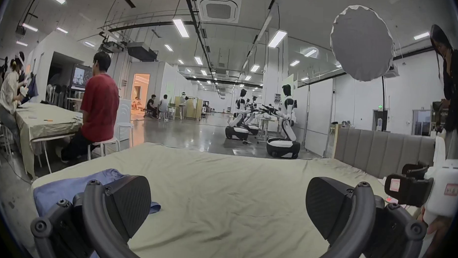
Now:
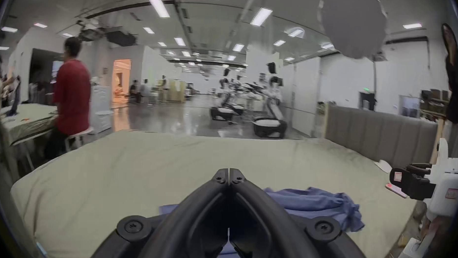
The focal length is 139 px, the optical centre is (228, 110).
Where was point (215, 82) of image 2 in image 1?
[231, 101]
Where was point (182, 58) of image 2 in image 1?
[200, 76]
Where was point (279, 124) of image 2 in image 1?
[292, 145]
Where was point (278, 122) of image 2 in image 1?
[291, 143]
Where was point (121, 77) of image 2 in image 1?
[139, 91]
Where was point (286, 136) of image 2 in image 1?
[298, 157]
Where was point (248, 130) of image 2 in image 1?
[262, 150]
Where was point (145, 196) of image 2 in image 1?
[175, 199]
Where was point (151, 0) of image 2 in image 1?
[173, 20]
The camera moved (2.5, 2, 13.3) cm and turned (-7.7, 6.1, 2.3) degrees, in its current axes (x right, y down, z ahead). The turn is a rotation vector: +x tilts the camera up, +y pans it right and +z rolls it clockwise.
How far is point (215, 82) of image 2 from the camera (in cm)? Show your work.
Same point in image 1: (231, 101)
Lens distortion: small
Without the rotation = (231, 101) rotated by (7.7, -6.1, -2.3) degrees = (215, 82)
Disparity in x = 215 − 215 = 0 px, too small to triangulate
Estimated depth ≈ 791.9 cm
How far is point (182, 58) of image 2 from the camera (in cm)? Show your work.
Same point in image 1: (200, 76)
Lens distortion: small
Without the rotation = (200, 76) rotated by (7.7, -6.1, -2.3) degrees = (181, 56)
Disparity in y = 56 − 58 = -2 px, too small to triangulate
Estimated depth ≈ 770.9 cm
